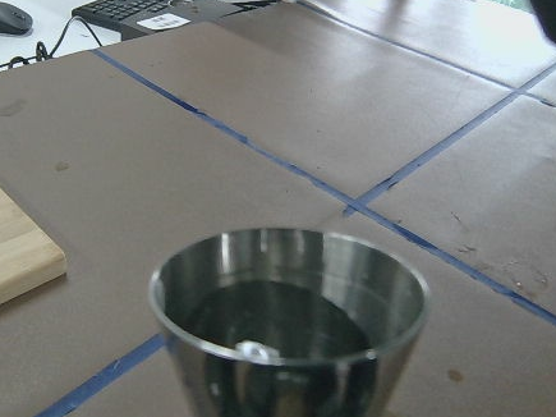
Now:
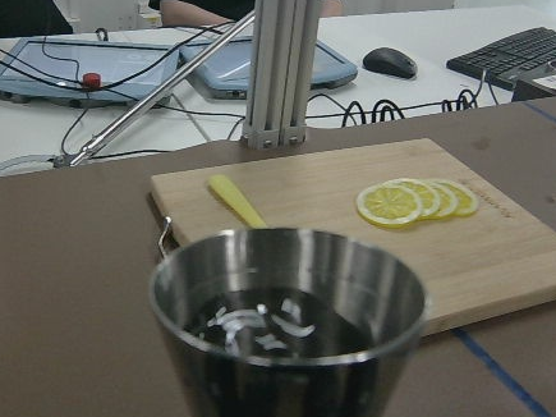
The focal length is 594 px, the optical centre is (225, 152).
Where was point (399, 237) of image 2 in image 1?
out of view
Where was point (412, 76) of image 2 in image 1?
[24, 31]
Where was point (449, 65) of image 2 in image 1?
[73, 15]
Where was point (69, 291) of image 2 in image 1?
out of view
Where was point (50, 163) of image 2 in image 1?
out of view
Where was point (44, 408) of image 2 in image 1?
out of view
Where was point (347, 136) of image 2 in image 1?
out of view
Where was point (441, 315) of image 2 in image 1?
out of view
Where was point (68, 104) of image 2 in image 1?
out of view
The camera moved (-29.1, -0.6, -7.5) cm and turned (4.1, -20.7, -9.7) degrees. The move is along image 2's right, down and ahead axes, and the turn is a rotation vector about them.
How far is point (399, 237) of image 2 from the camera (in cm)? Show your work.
In image 1: out of view, so can't triangulate
Depth ≈ 51.1 cm
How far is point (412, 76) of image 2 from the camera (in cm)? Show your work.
In image 1: (24, 31)
Lens distortion: small
With the camera's turn undone = (24, 31) rotated by (-4.1, 20.7, 9.7) degrees = (264, 67)
Disparity in x = 264 - 412 = -148 px
Pixels from centre = 264 - 225 = 39 px
Depth = (focal length × move right - pixels from centre × move ahead) / disparity = (594 × (-29.1) - 39 × (-7.5)) / (-148) = (-17285.4 - (-292.5)) / (-148) = -16992.9 / (-148) = 114.8 cm
